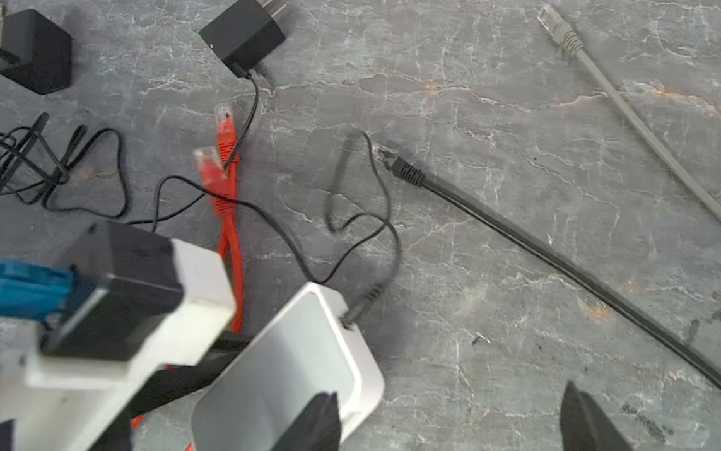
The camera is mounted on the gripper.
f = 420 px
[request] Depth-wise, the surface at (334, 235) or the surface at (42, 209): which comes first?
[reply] the surface at (334, 235)
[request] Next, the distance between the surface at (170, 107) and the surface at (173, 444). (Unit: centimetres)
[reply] ~22.2cm
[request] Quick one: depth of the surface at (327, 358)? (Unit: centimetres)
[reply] ~23.1cm
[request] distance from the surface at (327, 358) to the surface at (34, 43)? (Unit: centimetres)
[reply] ~33.3cm
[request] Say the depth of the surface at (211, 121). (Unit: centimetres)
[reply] ~35.0cm
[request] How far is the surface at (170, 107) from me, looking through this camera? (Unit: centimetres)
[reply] ~36.3cm
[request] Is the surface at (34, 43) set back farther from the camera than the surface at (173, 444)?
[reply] yep
